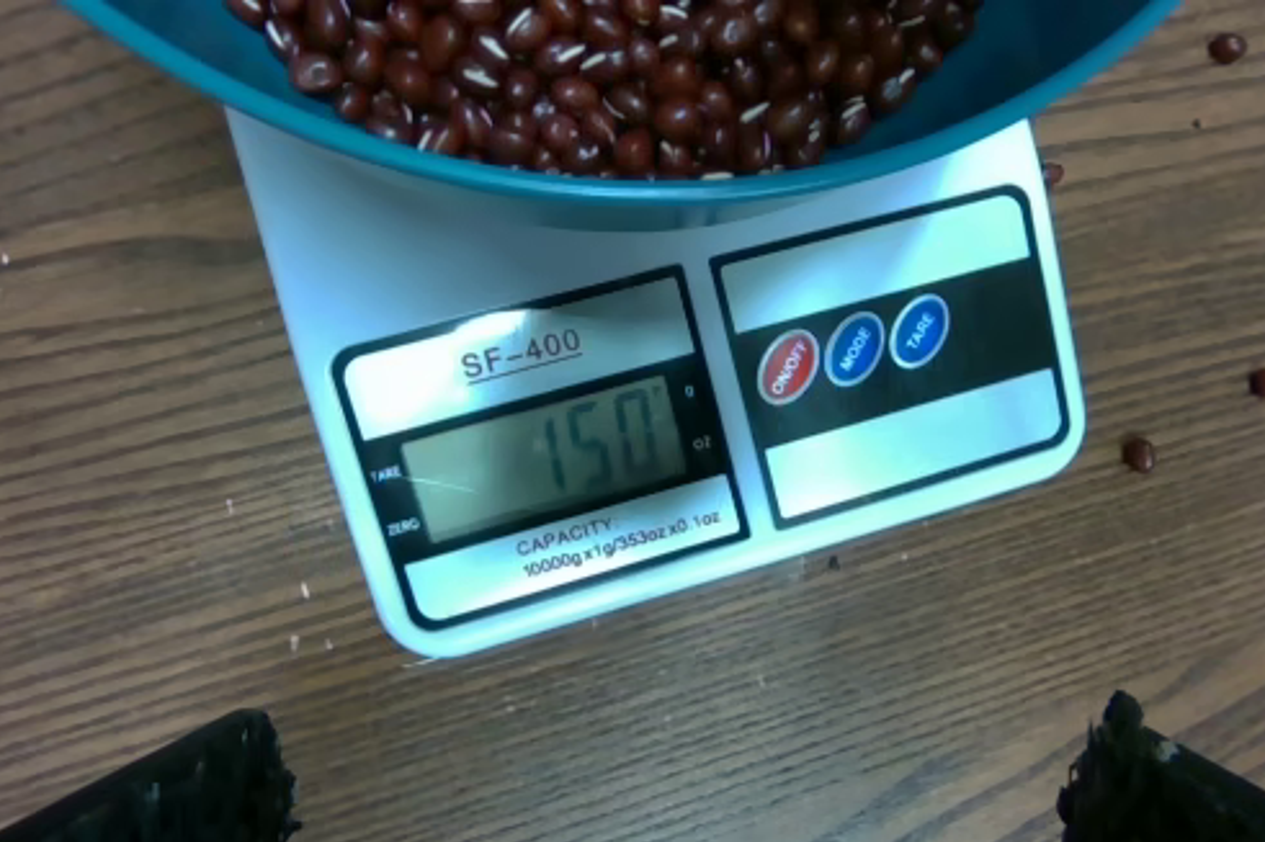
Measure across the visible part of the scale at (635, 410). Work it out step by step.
True size ≈ 15.1 cm
Edges: (308, 395), (1045, 188)
Size in the image = √((1045 − 308)² + (395 − 188)²) = 766 px
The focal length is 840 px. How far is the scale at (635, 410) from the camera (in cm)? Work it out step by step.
Distance = focal length × true size / size in the image = 840 × 15.1 / 766 = 16.6 cm
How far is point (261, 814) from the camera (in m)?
0.091
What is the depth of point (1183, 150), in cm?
20.0
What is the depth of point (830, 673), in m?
0.187
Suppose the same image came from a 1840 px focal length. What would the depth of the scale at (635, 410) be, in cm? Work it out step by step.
Distance = focal length × true size / size in the image = 1840 × 15.1 / 766 = 36.3 cm
